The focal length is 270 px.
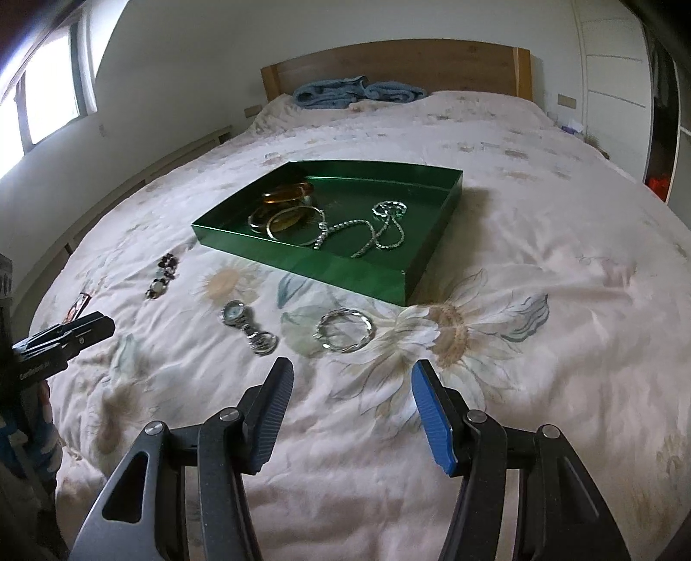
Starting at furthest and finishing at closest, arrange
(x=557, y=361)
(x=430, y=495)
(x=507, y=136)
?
(x=507, y=136)
(x=557, y=361)
(x=430, y=495)

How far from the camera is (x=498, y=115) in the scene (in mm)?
875

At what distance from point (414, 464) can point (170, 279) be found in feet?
1.056

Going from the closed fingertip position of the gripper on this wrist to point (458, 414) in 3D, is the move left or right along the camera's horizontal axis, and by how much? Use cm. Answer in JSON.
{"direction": "right", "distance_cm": 3.3}

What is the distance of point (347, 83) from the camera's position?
3.734 ft

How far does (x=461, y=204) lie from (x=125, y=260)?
0.561 metres

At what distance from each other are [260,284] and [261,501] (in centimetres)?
18.3

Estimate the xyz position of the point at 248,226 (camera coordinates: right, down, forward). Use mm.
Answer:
(-138, -91, 329)

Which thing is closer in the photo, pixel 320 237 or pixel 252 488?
pixel 252 488

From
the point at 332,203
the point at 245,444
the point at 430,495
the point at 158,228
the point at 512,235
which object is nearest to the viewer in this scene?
the point at 245,444

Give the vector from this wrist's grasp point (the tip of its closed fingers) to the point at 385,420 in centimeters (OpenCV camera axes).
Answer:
(1.7, 3.3, 0.4)

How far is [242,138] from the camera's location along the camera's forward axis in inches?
44.69

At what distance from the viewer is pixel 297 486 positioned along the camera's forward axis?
11.1 cm

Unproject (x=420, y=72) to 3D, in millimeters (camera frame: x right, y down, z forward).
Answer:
(421, -1361, 1174)

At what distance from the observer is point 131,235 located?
45.1cm

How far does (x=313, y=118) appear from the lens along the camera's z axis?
3.860ft

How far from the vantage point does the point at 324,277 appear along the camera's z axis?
220 millimetres

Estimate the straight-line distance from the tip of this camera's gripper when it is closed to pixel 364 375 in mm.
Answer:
30

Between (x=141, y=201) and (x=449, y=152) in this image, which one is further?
(x=141, y=201)

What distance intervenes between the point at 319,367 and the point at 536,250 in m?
0.221

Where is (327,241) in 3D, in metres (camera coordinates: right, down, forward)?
(-0.025, -0.055, 0.269)

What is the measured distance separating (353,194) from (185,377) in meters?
0.296

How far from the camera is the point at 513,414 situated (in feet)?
0.385

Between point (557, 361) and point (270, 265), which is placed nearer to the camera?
point (557, 361)

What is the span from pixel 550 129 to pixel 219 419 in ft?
4.158

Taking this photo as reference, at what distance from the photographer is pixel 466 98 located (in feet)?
3.285

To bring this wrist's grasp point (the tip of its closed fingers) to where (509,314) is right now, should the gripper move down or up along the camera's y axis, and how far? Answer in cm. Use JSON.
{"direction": "up", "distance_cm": 2.2}
